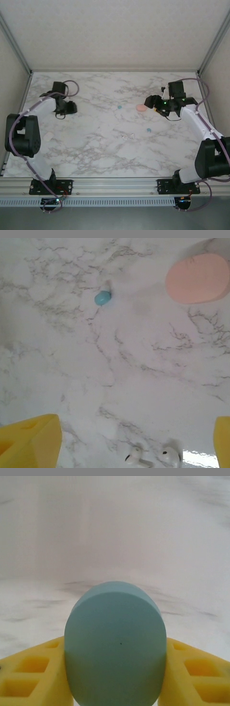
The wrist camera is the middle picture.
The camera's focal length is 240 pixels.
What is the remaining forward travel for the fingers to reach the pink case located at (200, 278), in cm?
Approx. 13.3 centimeters.

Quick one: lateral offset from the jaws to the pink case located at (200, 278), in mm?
53 millimeters to the right, roughly.

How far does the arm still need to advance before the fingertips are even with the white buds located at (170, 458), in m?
0.093 meters.

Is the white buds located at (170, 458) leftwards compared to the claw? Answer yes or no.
No.

